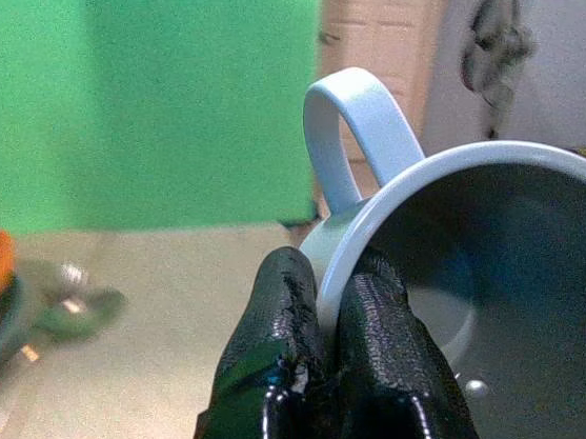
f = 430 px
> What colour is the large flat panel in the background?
The large panel in the background is bright green.
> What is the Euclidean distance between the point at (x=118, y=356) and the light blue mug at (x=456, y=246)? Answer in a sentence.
That's roughly 289 millimeters.
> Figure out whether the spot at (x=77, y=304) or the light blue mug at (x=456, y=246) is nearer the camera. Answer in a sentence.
It's the light blue mug.
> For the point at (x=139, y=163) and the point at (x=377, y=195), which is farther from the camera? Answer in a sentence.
The point at (x=139, y=163) is farther.
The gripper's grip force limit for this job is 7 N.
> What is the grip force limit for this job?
The grip force limit for this job is 7 N.
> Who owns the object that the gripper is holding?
I can't tell from the photo who owns it.
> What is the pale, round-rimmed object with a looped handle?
It is a mug.
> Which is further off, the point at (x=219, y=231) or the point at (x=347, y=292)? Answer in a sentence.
The point at (x=219, y=231) is more distant.
